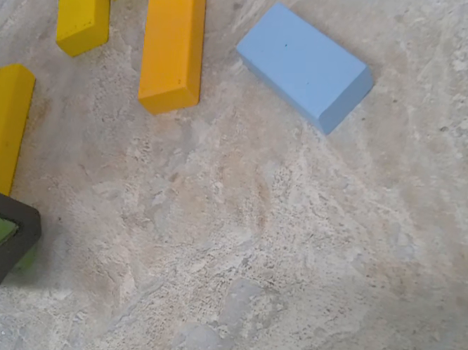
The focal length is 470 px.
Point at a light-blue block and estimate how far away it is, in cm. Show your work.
Position in the image: (305, 66)
Opposite edges: (280, 93), (329, 38)
Size in pixels = sqrt((329 - 280)^2 + (93 - 38)^2) = 74 px
Actual size ≈ 3.0 cm
Depth = focal length * actual size / size in pixels = 470 * 3.0 / 74 = 19.1 cm
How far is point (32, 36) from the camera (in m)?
0.317
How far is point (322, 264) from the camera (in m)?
0.192
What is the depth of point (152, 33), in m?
0.249
